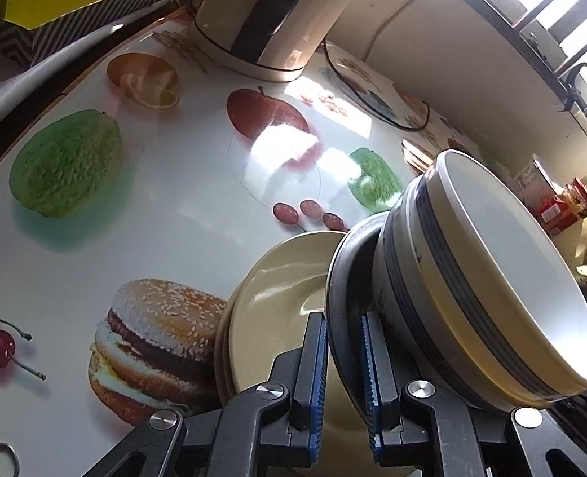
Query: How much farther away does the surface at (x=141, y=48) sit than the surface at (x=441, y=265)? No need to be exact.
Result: 7 in.
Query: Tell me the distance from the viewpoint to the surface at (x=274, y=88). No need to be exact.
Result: 13 in.
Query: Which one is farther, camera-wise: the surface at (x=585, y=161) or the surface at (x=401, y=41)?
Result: The surface at (x=585, y=161).
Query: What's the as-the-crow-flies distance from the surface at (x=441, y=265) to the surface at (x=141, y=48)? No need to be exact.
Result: 12 in.
